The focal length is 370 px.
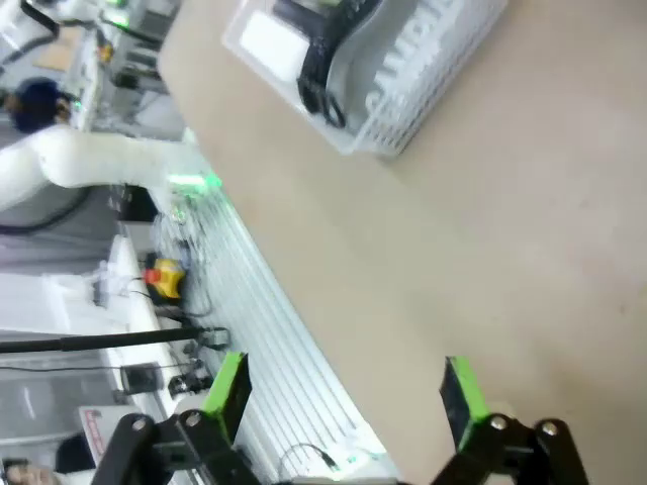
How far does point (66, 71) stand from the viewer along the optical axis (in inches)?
75.68

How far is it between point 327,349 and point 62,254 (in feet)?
11.734

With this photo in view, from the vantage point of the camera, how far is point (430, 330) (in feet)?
1.009

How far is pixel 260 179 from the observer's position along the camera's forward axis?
467 mm

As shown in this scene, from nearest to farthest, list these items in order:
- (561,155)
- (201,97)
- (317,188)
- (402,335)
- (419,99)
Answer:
1. (561,155)
2. (419,99)
3. (402,335)
4. (317,188)
5. (201,97)

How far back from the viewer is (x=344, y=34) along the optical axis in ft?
0.799

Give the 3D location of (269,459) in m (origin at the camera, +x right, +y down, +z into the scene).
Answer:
(-0.116, 0.446, 0.688)

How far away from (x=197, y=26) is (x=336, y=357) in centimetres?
67.8

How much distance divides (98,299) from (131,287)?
0.669 ft

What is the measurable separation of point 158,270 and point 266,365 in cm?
41.7

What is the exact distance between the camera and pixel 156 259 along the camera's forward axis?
3.432 ft

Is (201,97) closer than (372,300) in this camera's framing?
No

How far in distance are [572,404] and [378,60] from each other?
1.021 ft

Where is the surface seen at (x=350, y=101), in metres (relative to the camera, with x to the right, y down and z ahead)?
(0.021, -0.121, 0.280)

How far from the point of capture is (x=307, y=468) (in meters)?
0.598

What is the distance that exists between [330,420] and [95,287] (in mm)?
914

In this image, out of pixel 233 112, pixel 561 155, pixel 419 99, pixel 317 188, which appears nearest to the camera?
pixel 561 155

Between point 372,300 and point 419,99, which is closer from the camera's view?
point 419,99

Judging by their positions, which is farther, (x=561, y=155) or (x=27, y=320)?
(x=27, y=320)

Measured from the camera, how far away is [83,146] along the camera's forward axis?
0.580 m

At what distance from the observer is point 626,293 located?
0.195 m

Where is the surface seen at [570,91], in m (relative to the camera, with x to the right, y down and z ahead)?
(0.192, -0.124, 0.219)

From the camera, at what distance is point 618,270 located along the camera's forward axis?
0.200m
